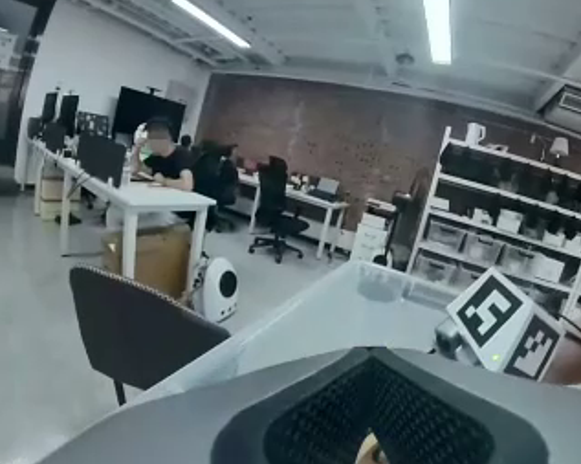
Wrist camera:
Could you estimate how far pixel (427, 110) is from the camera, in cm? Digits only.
320.2
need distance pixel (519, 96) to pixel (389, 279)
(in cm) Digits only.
380.7
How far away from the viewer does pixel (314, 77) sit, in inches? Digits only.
155.6
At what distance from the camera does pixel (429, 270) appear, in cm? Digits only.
290.8
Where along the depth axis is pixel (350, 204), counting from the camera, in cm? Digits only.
388.0
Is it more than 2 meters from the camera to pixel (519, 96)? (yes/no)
Yes
